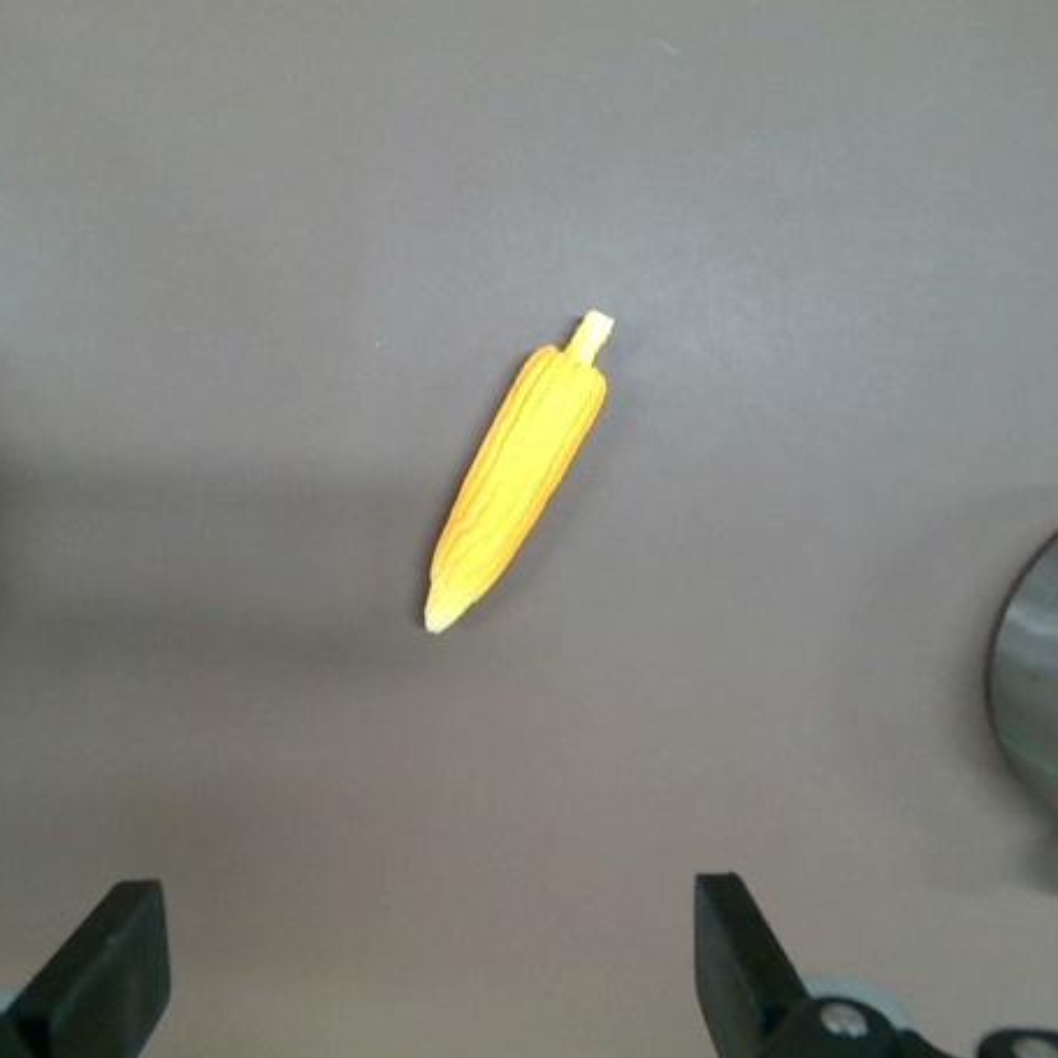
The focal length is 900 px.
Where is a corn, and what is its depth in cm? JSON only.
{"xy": [546, 416], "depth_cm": 50.4}
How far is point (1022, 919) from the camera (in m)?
0.606
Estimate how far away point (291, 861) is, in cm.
60.3
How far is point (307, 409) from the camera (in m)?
0.544
